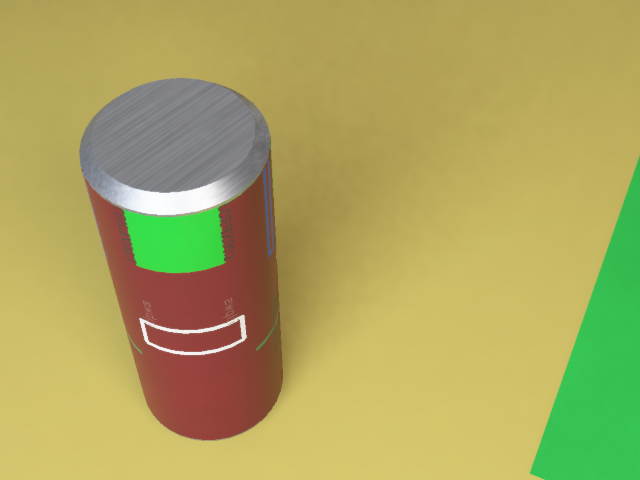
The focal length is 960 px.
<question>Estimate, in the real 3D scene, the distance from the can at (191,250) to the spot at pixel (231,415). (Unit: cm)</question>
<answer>9.5 cm</answer>
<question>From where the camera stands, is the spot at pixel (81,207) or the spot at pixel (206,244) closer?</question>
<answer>the spot at pixel (206,244)</answer>
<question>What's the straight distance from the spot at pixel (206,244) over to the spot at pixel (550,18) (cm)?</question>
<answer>31.5 cm</answer>
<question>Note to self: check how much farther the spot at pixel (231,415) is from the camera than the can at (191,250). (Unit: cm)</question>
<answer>7.4 cm</answer>
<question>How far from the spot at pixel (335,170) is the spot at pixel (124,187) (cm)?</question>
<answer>19.7 cm</answer>
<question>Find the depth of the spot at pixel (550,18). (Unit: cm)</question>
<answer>50.9 cm</answer>
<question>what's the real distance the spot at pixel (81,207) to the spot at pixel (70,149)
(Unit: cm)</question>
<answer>3.8 cm</answer>
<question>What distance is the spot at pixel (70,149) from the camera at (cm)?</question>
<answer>44.7 cm</answer>
